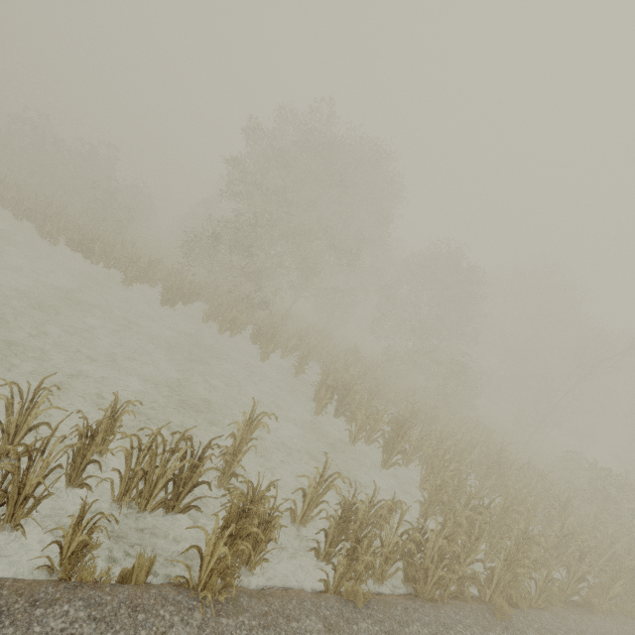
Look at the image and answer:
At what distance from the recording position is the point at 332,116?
20.0 metres

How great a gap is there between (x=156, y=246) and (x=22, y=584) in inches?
1225

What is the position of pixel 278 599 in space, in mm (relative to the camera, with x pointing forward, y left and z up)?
(4594, 567, -4084)

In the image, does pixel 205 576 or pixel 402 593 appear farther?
pixel 402 593

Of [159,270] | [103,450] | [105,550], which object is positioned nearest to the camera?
[105,550]

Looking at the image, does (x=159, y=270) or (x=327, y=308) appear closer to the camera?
(x=159, y=270)

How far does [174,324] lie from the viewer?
15.4m

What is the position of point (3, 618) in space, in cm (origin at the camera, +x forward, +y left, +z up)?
(311, 308, -295)

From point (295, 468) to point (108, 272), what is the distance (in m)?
16.6

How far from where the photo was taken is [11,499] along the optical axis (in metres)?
4.23

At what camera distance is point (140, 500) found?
5.45 metres

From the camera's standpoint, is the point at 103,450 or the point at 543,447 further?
the point at 543,447

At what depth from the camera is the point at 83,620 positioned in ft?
11.0

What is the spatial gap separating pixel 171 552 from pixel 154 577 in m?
0.59

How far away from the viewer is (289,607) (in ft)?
14.9

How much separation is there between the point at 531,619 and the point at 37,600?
28.5ft

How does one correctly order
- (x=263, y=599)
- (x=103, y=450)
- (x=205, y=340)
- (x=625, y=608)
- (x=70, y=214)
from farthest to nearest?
(x=70, y=214)
(x=205, y=340)
(x=625, y=608)
(x=103, y=450)
(x=263, y=599)

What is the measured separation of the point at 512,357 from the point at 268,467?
31384mm

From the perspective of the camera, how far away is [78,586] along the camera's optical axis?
3.71 m

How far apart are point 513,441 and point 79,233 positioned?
31539 mm

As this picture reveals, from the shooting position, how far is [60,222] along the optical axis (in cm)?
1956

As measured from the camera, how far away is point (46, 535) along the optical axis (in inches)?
189
